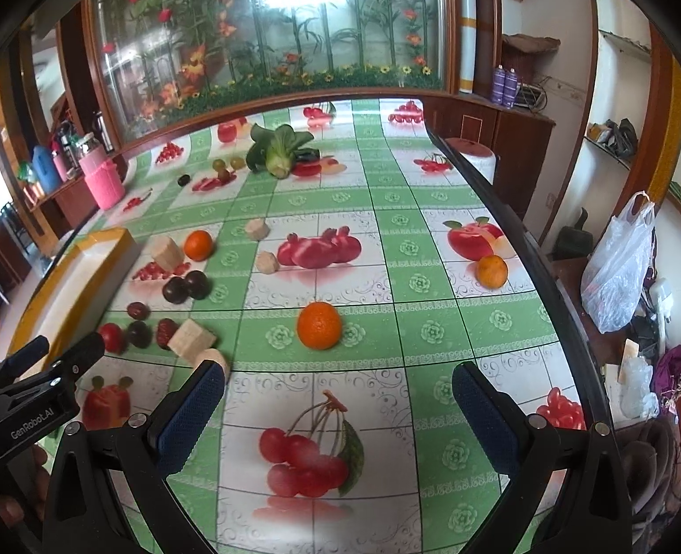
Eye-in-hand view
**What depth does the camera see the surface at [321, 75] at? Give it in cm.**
101.8 centimeters.

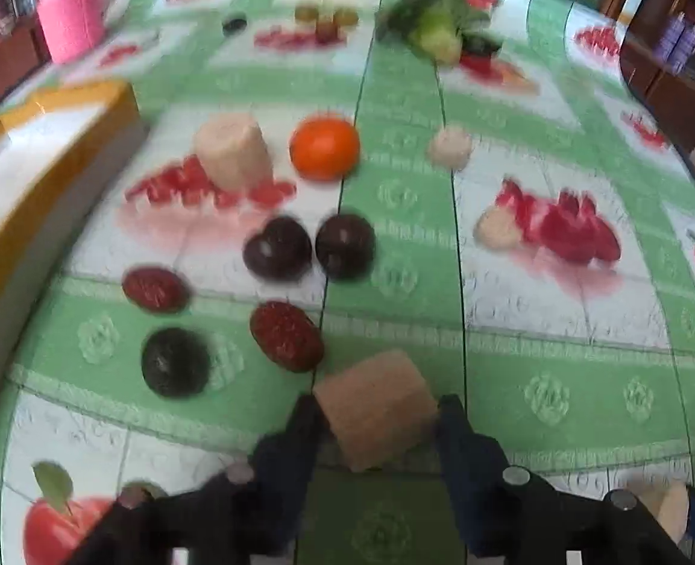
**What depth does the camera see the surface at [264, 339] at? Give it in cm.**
12.4 centimeters.

